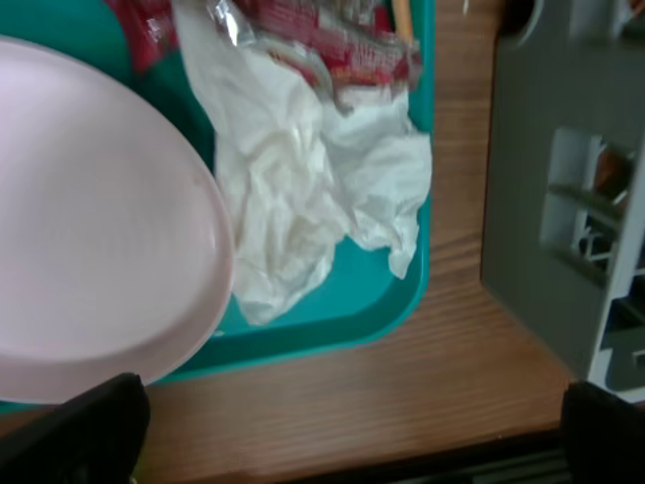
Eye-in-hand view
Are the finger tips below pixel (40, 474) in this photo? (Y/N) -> N.
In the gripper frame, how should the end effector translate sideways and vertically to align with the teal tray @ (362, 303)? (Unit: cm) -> Aligning the claw with the teal tray @ (362, 303) in the gripper's frame takes 0.4 centimetres to the right and 8.5 centimetres down.
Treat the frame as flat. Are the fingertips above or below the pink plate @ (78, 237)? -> In the frame, the fingertips are below the pink plate @ (78, 237).
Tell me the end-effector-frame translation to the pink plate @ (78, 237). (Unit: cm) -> Shift 14.0 centimetres to the left, 2.2 centimetres down and 12.7 centimetres forward.
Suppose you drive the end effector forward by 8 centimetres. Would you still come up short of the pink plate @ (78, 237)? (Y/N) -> Y
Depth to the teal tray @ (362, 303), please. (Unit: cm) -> I'd estimate 27.8 centimetres.
